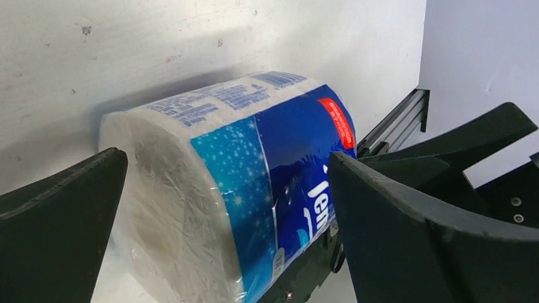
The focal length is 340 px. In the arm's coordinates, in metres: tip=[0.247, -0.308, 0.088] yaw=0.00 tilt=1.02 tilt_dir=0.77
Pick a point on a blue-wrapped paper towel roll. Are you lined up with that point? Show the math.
Blue-wrapped paper towel roll: pixel (225, 210)
Spot straight below the gripper: (224, 157)
Error right in the picture ≈ -0.020 m
Error up in the picture ≈ -0.011 m
Picture right, in the arm's axes = (cos(yaw), sin(yaw)) = (cos(0.00), sin(0.00)) = (1.000, 0.000)
Picture up, in the arm's axes = (-sin(yaw), cos(yaw)) = (0.000, 1.000)
Move = error right × picture right + error up × picture up = -0.020 × (1.000, 0.000) + (-0.011) × (0.000, 1.000) = (-0.020, -0.011) m
Goal = tip + move = (0.247, -0.308) + (-0.020, -0.011) = (0.227, -0.319) m
Distance to move = √((-0.020)² + (-0.011)²) = 0.023 m
Lined up (within 0.02 m)? 0.023 ≥ 0.02, so no
